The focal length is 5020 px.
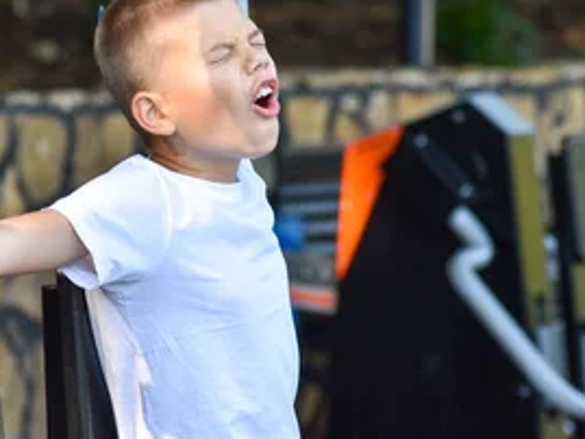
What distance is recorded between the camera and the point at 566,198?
1415 centimetres

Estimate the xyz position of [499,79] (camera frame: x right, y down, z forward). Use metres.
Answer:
(0.90, -0.61, 21.94)

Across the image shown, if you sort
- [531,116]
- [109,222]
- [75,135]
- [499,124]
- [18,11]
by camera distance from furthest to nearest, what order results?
1. [18,11]
2. [531,116]
3. [75,135]
4. [499,124]
5. [109,222]

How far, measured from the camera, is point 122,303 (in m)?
7.54

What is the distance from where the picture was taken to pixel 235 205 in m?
7.68

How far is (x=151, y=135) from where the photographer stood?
300 inches

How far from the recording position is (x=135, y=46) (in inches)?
299

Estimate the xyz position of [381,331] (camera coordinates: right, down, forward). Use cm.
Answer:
(26, 33, 1478)

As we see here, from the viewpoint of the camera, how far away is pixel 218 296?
7.54 m

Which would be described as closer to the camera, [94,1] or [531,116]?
[531,116]

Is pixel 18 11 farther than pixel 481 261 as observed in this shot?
Yes

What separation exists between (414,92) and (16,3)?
7948 millimetres

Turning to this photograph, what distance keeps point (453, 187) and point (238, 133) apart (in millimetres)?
6743

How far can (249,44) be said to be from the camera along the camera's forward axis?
24.9ft

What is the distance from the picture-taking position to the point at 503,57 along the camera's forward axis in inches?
1080

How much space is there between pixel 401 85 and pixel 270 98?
13528 millimetres

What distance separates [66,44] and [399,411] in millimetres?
13590

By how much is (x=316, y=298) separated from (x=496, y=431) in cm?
339

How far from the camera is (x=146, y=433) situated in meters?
7.57

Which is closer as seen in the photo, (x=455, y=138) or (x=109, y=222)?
(x=109, y=222)

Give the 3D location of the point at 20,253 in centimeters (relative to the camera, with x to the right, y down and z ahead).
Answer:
(-38, 5, 703)

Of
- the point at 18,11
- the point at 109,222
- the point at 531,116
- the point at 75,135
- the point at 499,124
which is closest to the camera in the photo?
the point at 109,222

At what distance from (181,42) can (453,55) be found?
786 inches
